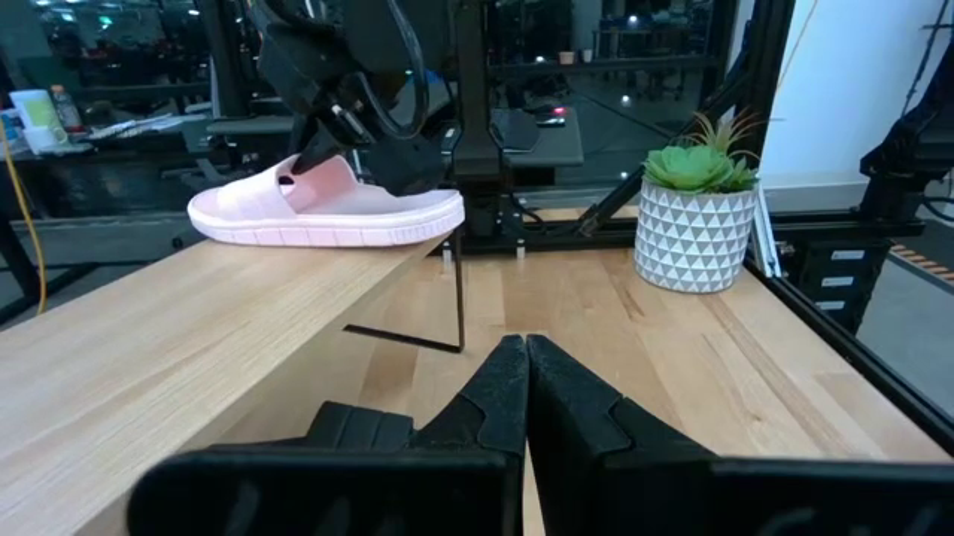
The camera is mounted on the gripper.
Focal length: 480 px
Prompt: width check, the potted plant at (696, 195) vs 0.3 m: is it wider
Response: Nope

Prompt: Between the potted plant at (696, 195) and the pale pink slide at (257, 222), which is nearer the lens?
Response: The pale pink slide

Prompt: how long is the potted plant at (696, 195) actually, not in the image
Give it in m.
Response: 0.218 m

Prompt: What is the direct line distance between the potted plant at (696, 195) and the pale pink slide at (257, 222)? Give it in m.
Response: 0.456 m

